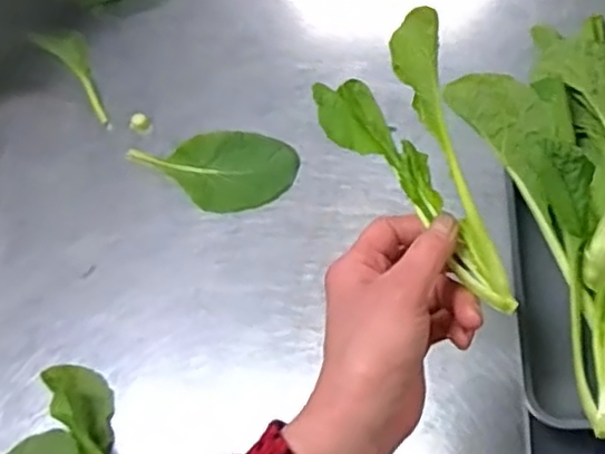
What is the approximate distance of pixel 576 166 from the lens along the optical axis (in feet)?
1.54

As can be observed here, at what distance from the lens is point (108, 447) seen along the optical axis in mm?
620

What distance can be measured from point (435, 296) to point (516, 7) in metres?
0.52

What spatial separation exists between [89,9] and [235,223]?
38.7cm

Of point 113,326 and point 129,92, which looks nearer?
point 113,326

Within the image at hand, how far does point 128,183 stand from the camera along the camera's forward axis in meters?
0.76

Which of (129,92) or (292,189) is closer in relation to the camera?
(292,189)

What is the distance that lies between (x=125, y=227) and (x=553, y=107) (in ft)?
1.43

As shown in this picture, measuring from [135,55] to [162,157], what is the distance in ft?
0.57

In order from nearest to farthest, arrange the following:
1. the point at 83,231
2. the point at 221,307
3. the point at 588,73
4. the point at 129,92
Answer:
1. the point at 588,73
2. the point at 221,307
3. the point at 83,231
4. the point at 129,92

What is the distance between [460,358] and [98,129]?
1.515ft

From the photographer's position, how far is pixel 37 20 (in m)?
0.95

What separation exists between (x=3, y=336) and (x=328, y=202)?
1.016ft

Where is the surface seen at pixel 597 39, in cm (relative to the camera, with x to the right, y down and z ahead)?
(23.8, -15.1, 52.6)

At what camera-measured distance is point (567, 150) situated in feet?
1.55

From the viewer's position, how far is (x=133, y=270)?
27.75 inches

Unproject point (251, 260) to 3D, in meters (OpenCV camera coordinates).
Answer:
(-0.044, 0.029, 0.683)

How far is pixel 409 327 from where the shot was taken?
342mm

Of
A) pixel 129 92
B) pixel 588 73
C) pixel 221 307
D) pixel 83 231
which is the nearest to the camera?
pixel 588 73

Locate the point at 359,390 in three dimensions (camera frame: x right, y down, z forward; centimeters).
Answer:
(2.8, 7.5, 33.6)

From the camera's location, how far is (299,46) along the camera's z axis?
0.81 m

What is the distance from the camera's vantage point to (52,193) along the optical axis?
773mm

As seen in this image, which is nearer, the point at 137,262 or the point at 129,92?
the point at 137,262
